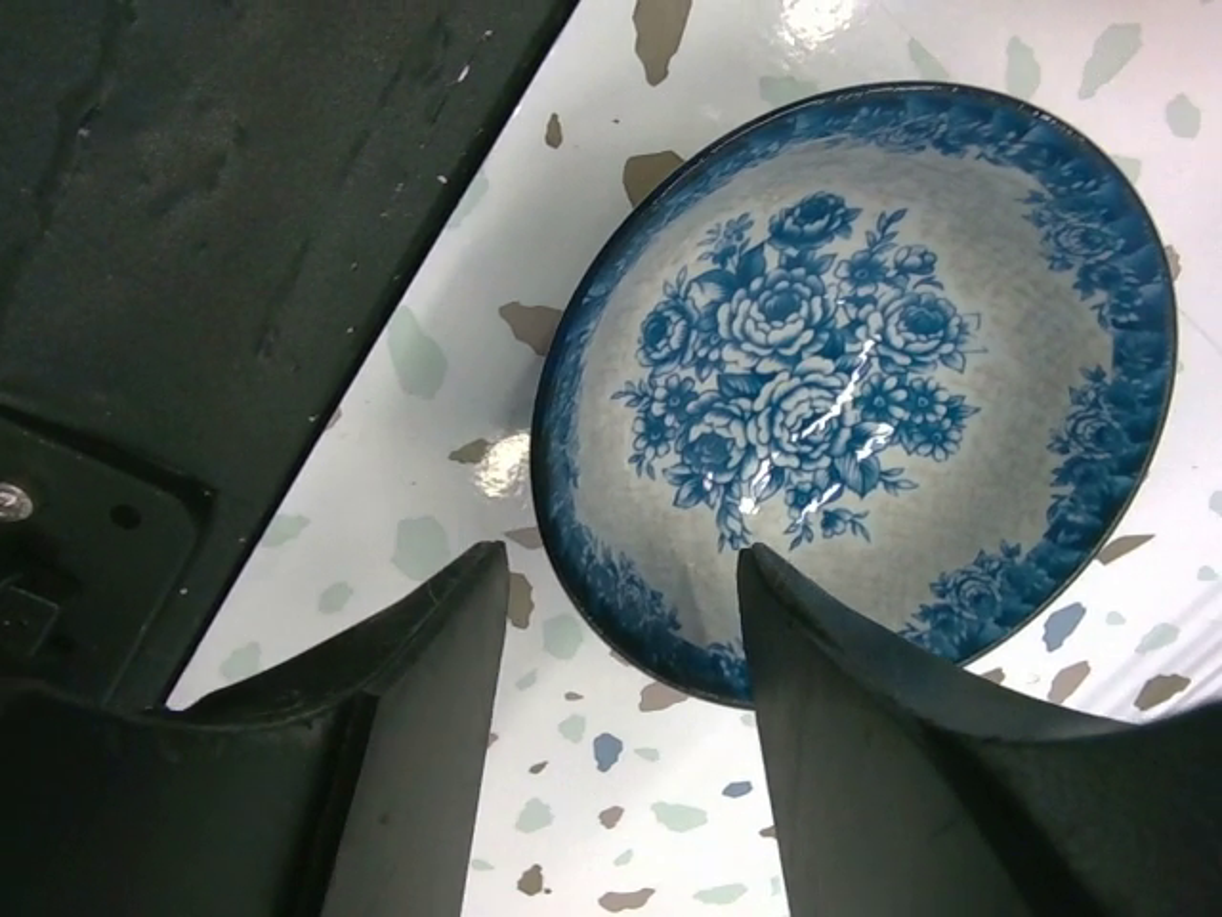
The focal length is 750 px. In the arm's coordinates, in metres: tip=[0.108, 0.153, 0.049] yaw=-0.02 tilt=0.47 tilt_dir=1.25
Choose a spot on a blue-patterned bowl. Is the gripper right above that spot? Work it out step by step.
Blue-patterned bowl: at (860, 365)
Where the gripper would land: (619, 560)
Gap right in the image ≈ 0.062 m
Gap up in the image ≈ 0.027 m
Image right, in the arm's axes = (cos(yaw), sin(yaw)) = (cos(-0.02), sin(-0.02)) = (1.000, -0.020)
Image up, in the arm's axes = (-sin(yaw), cos(yaw)) = (0.020, 1.000)
Move = gap right · image right + gap up · image up = 0.062 · (1.000, -0.020) + 0.027 · (0.020, 1.000) = (0.063, 0.026) m
Target = tip + move = (0.108, 0.153) + (0.063, 0.026) = (0.171, 0.179) m
Distance to move = √(0.063² + 0.026²) = 0.068 m
Lined up (within 0.02 m)? 0.068 ≥ 0.02, so no
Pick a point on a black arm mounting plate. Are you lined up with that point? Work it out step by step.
Black arm mounting plate: at (231, 232)
Where the gripper would land: (619, 560)
Gap right in the image ≈ -0.073 m
Gap up in the image ≈ 0.060 m
Image right, in the arm's axes = (cos(yaw), sin(yaw)) = (cos(-0.02), sin(-0.02)) = (1.000, -0.020)
Image up, in the arm's axes = (-sin(yaw), cos(yaw)) = (0.020, 1.000)
Move = gap right · image right + gap up · image up = -0.073 · (1.000, -0.020) + 0.060 · (0.020, 1.000) = (-0.072, 0.061) m
Target = tip + move = (0.108, 0.153) + (-0.072, 0.061) = (0.036, 0.214) m
Distance to move = √((-0.072)² + 0.061²) = 0.094 m
Lined up (within 0.02 m)? 0.094 ≥ 0.02, so no
